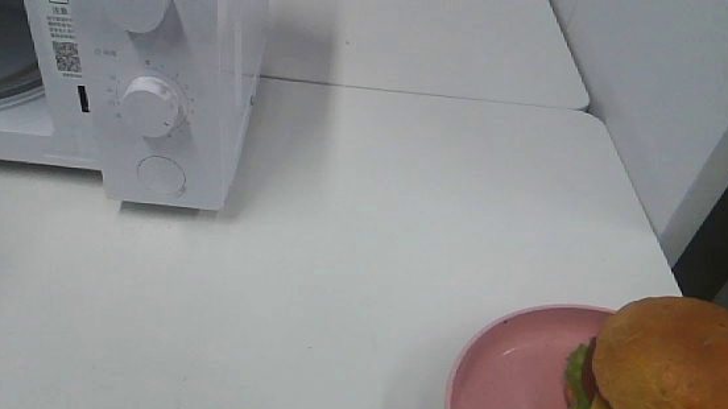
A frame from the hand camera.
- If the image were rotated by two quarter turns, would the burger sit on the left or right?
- left
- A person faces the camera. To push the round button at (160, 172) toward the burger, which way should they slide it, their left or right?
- left
